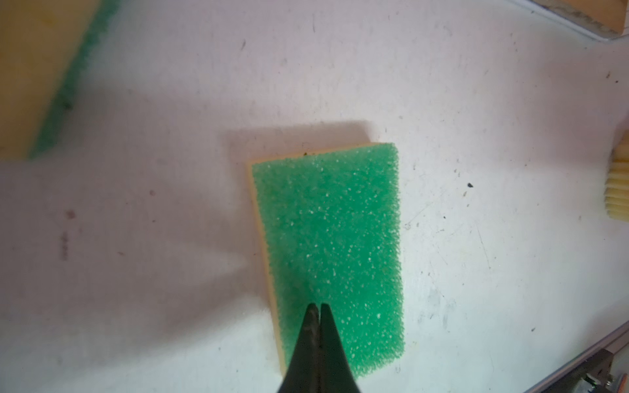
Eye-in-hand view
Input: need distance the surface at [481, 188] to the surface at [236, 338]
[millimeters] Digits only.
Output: 184
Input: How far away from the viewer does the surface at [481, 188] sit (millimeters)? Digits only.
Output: 162
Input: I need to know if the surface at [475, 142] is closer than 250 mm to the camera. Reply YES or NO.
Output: YES
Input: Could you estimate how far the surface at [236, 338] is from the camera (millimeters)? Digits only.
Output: 109
